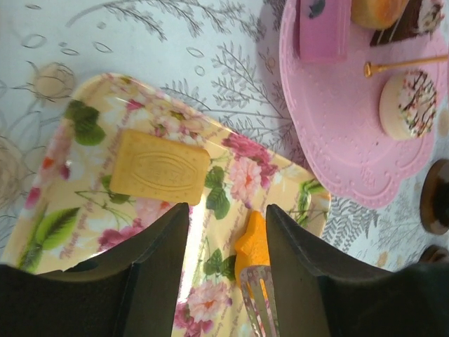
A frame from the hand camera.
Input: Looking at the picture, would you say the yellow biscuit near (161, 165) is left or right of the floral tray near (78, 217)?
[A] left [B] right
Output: B
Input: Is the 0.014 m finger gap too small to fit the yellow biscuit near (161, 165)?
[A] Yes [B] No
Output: A
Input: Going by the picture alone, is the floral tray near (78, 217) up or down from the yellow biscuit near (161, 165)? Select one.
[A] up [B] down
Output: B
